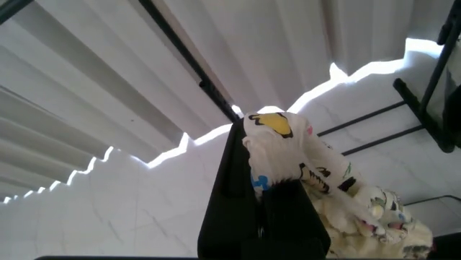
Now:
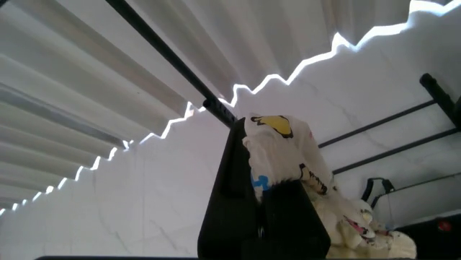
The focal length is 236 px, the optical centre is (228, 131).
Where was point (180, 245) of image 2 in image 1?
[171, 233]
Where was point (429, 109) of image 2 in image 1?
[400, 109]
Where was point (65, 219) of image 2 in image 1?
[58, 211]
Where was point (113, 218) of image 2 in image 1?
[106, 210]
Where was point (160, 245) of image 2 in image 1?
[151, 235]
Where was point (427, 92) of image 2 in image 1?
[398, 94]
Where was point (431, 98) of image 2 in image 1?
[401, 99]
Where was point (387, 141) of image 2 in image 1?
[364, 137]
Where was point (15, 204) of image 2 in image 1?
[7, 198]
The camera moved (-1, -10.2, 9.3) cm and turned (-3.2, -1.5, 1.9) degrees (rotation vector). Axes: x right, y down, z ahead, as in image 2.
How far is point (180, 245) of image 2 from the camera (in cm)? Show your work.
In image 1: (171, 233)
Lens distortion: small
Without the rotation = (171, 233) rotated by (3.2, 1.5, -1.9) degrees = (182, 219)
Shift in y = 219 - 245 = -26 px
Pixels from centre = 219 - 131 = 88 px
Depth = (focal length * move down - pixels from centre * move ahead) / shift = (236 * (-10.2) - 88 * 9.3) / (-26) = (-2407.2 - 818.4) / (-26) = -3225.6 / (-26) = 124.1 cm
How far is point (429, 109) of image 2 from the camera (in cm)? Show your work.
In image 1: (400, 109)
Lens distortion: small
Without the rotation = (400, 109) rotated by (3.2, 1.5, -1.9) degrees = (410, 89)
Shift in y = 89 - 109 = -20 px
Pixels from centre = 89 - 131 = -42 px
Depth = (focal length * move down - pixels from centre * move ahead) / shift = (236 * (-10.2) - (-42) * 9.3) / (-20) = (-2407.2 - (-390.6)) / (-20) = -2016.6 / (-20) = 100.8 cm
